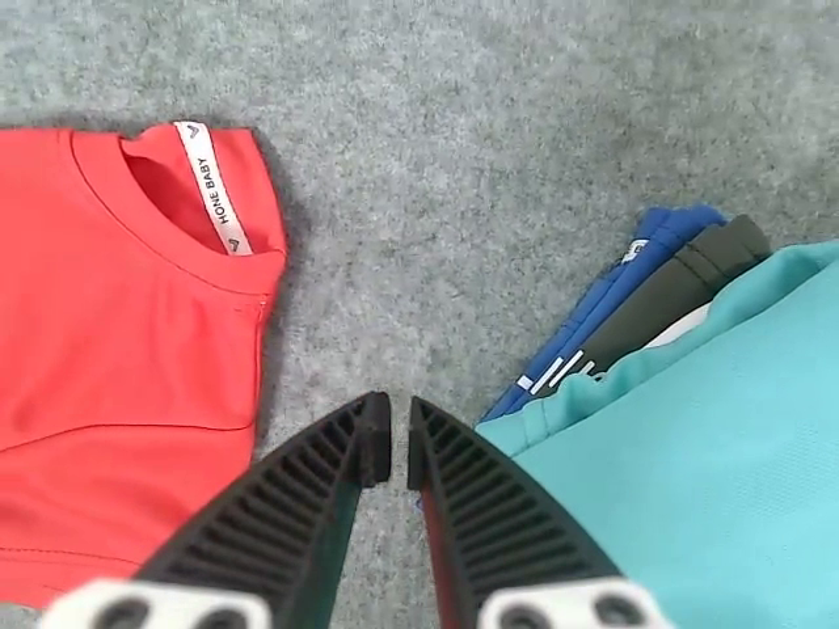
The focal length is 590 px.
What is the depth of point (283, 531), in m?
0.09
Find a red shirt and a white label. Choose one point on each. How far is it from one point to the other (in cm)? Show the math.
Red shirt: pixel (135, 315), depth ≈ 23.3 cm
White label: pixel (197, 138), depth ≈ 22.7 cm
Offset across the image ≈ 7.3 cm
Depth offset = 23.3 − 22.7 = 0.6 cm
Total distance = √(offset across the image² + depth offset²) = √(7.3² + 0.6²) = 7.3 cm
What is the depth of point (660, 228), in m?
0.23
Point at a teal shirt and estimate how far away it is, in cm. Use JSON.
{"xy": [695, 459], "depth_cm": 18.5}
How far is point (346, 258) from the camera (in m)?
0.25
